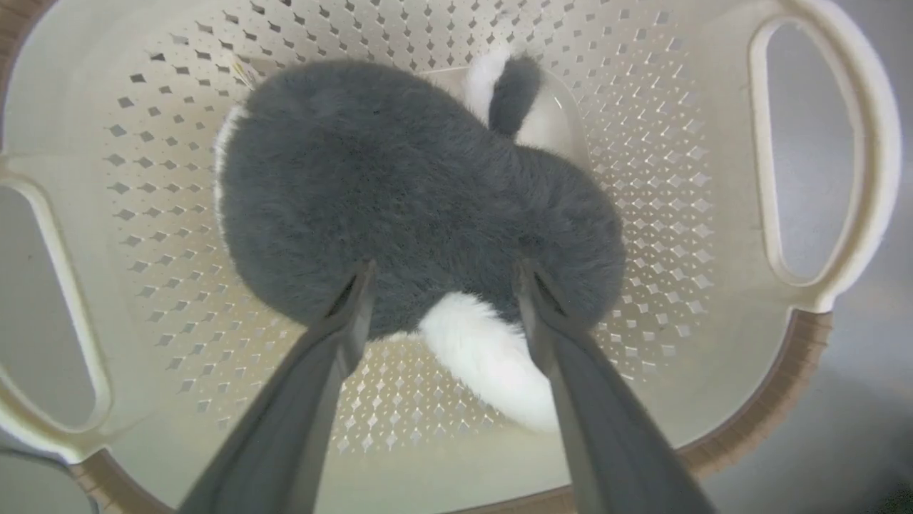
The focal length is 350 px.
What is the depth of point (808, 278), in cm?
12.5
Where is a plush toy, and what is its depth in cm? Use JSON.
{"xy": [399, 192], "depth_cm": 15.3}
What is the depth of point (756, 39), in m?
0.13
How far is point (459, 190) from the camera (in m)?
0.16
